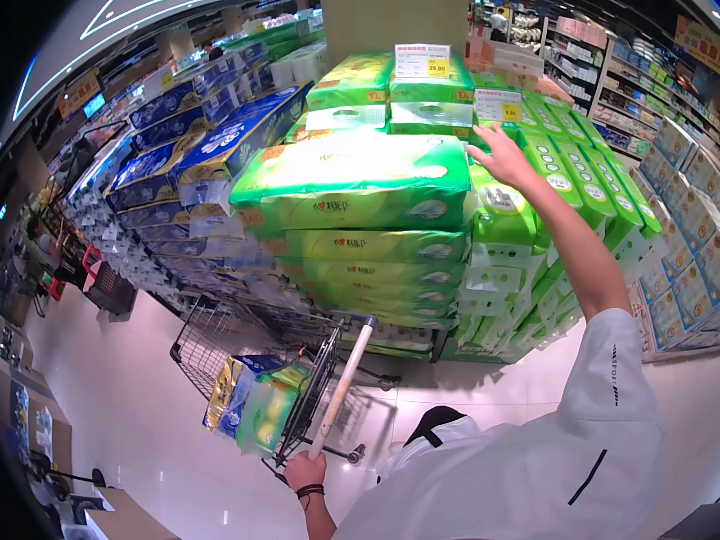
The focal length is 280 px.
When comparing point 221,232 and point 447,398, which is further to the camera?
point 447,398

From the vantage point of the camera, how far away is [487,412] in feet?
4.307

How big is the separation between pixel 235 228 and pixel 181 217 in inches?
10.60

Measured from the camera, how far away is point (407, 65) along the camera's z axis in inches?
23.23

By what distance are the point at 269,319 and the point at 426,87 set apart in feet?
4.694

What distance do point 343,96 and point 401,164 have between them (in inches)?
11.55

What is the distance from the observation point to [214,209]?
67.3cm

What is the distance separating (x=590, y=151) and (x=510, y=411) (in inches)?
54.94

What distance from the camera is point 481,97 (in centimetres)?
64.2

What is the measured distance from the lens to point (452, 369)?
1.459 metres

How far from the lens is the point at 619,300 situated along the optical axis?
9.75 inches

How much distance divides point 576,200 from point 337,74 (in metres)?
0.759

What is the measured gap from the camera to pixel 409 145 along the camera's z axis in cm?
58.6

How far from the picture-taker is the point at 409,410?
1404 millimetres

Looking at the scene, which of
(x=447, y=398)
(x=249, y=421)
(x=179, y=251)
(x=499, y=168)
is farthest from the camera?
(x=447, y=398)

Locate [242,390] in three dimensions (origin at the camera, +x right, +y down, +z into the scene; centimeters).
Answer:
(-31.0, 29.9, 61.6)

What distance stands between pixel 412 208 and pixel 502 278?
12.78 inches

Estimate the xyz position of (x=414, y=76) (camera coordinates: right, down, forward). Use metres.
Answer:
(0.128, -0.524, 0.602)

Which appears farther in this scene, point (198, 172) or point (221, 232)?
point (221, 232)

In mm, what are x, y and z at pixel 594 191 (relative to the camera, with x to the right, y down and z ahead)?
(542, -198, 458)

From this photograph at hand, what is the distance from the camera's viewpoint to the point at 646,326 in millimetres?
1098

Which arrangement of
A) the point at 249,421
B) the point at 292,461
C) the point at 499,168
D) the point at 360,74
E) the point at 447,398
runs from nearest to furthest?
the point at 499,168 → the point at 292,461 → the point at 249,421 → the point at 360,74 → the point at 447,398
